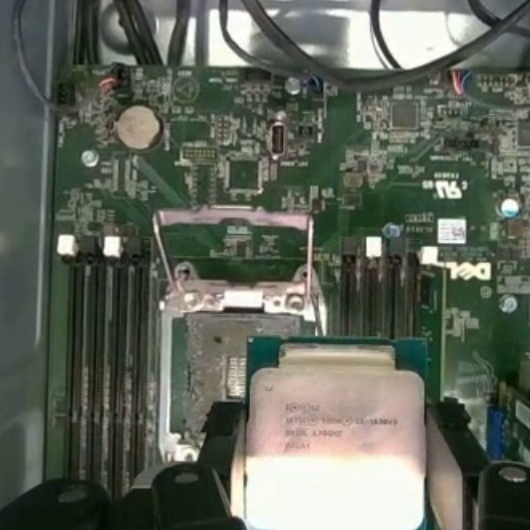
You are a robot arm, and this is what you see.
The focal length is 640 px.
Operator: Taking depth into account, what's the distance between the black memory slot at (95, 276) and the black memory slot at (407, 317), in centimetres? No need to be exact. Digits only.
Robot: 14
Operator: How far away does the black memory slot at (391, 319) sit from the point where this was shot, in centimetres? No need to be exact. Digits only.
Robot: 29
